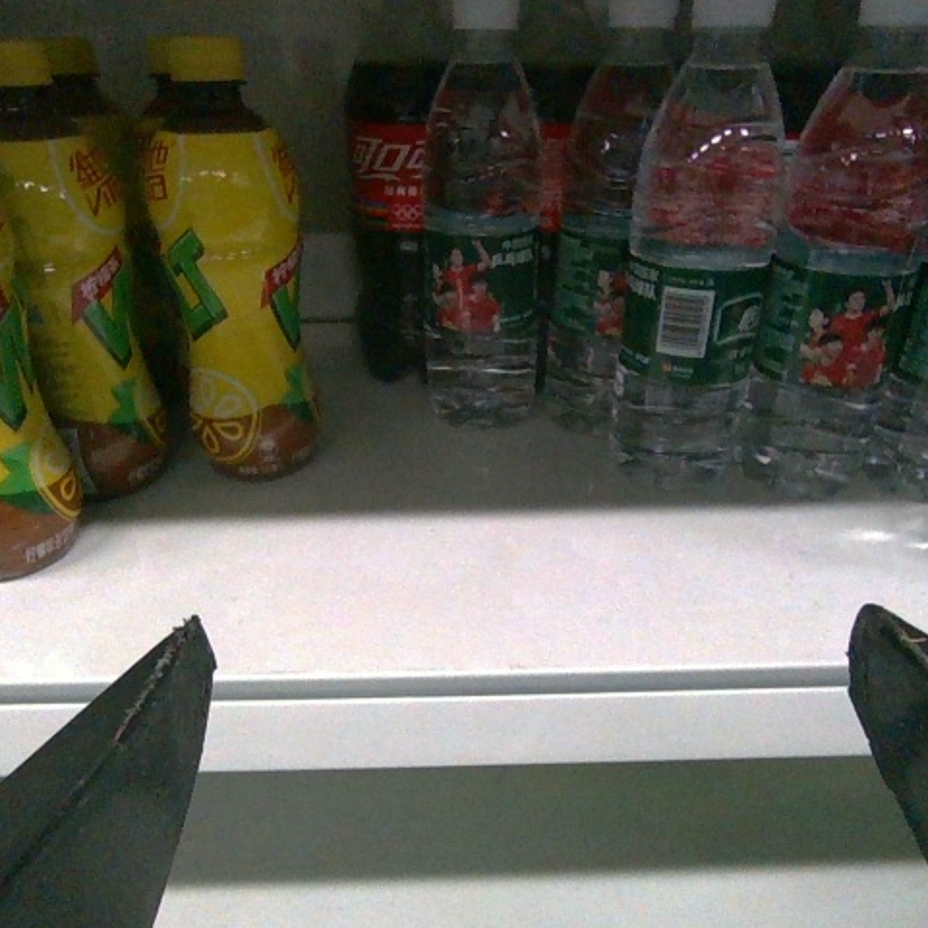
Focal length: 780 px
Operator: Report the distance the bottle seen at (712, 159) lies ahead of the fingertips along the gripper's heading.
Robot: 27.2 cm.
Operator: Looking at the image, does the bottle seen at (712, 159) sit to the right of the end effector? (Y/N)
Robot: Y.
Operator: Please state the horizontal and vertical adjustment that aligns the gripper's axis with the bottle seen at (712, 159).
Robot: 9.9 cm to the right, 2.5 cm up.
